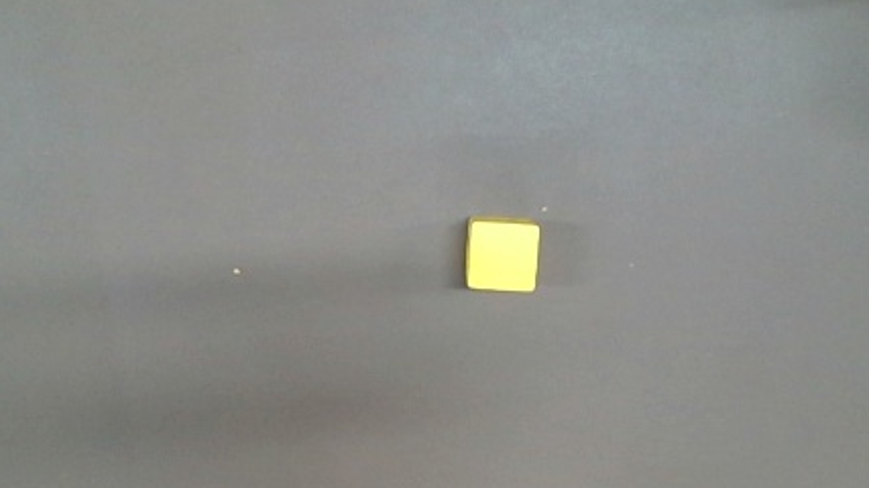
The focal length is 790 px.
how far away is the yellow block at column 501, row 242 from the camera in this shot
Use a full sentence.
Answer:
Along the camera's viewing axis, the yellow block at column 501, row 242 is 57.6 cm out.
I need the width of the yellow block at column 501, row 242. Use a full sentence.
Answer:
The width across the yellow block at column 501, row 242 works out to 5.2 cm.
